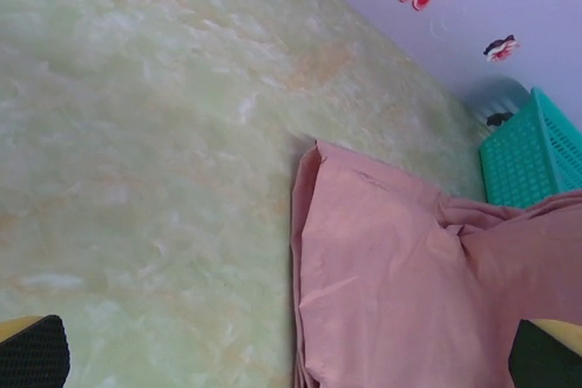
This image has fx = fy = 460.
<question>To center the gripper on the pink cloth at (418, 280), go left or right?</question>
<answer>right</answer>
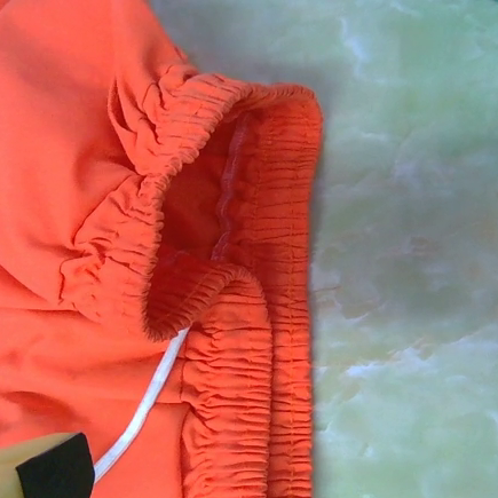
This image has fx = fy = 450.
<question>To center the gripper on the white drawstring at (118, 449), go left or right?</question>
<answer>left</answer>
